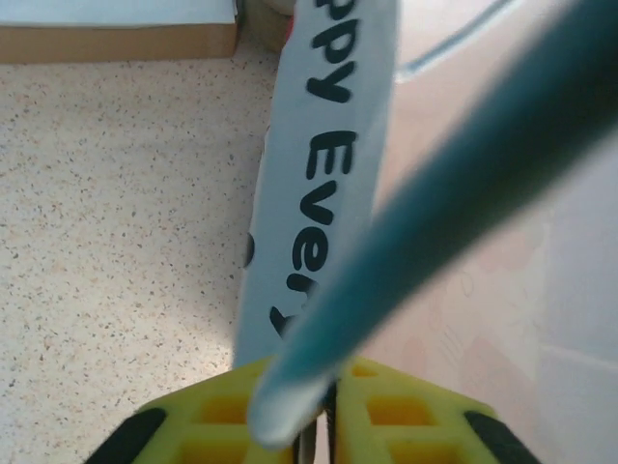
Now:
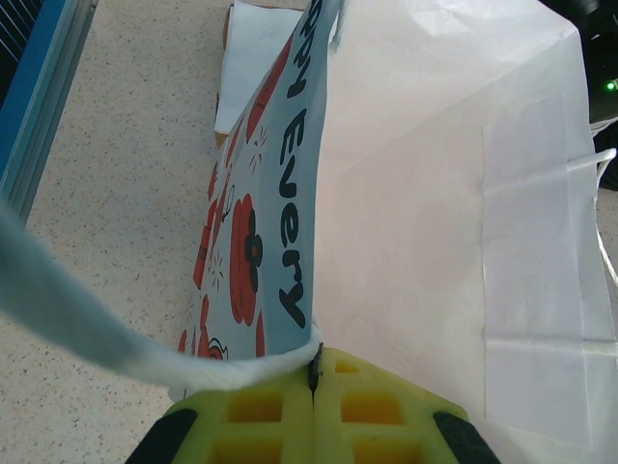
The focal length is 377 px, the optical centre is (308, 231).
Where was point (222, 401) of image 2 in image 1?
on the gripper
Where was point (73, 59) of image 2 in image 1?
out of view
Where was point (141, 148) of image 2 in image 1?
out of view
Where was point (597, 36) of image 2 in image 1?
out of view
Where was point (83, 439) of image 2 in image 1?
out of view
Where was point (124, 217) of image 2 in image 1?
out of view
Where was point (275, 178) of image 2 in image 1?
moved
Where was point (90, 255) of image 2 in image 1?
out of view
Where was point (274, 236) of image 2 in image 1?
moved
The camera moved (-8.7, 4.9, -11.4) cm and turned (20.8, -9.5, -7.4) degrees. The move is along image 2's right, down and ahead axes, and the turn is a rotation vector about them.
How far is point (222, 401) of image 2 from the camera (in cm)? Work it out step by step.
In image 1: it moves with the camera, so can't triangulate
Depth: about 6.6 cm
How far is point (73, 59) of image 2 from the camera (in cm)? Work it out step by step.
In image 1: out of view, so can't triangulate
Depth: about 50.4 cm
